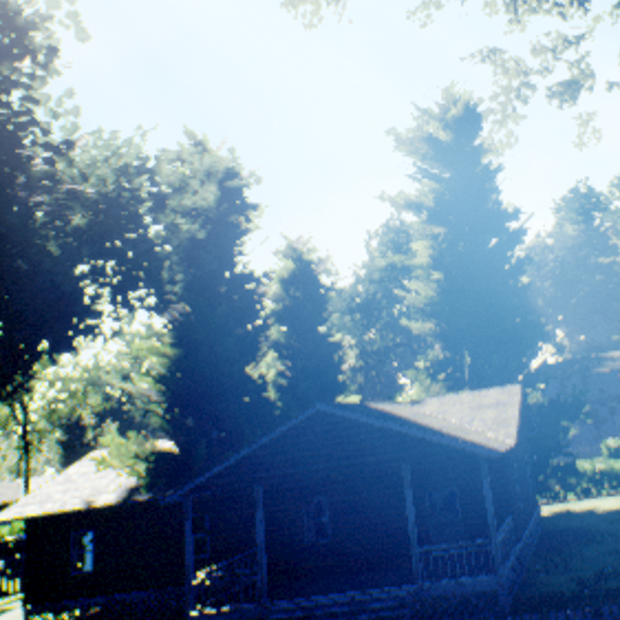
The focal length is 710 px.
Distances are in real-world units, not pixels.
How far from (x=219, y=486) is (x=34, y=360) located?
11612mm

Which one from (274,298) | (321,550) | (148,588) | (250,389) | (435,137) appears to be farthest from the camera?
(274,298)

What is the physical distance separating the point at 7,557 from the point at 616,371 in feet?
193

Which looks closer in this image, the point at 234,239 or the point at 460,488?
the point at 460,488

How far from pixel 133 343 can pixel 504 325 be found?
18438 millimetres

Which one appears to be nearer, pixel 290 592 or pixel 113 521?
pixel 290 592

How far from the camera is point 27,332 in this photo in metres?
33.8

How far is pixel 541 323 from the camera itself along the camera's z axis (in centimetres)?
3889

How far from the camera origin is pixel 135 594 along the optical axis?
105ft

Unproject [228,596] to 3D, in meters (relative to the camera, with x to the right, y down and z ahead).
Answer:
(-2.37, 9.50, 27.70)

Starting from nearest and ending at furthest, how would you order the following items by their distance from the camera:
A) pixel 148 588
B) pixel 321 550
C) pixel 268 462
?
pixel 268 462, pixel 321 550, pixel 148 588

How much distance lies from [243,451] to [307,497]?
19.2ft

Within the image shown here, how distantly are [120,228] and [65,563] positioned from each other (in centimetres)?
1362

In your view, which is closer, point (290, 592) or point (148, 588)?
point (290, 592)

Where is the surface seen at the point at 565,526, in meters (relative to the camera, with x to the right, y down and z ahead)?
(12.78, 10.42, 35.43)

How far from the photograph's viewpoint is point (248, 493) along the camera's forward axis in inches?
1217

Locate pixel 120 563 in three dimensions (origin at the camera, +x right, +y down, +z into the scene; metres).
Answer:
(-6.99, 9.60, 32.57)

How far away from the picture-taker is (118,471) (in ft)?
116

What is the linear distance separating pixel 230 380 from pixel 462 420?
10837 millimetres

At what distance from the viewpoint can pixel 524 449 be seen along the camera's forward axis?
1341 inches

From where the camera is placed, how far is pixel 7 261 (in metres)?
31.4

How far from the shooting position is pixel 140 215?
32.6 m

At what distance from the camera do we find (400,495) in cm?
2855
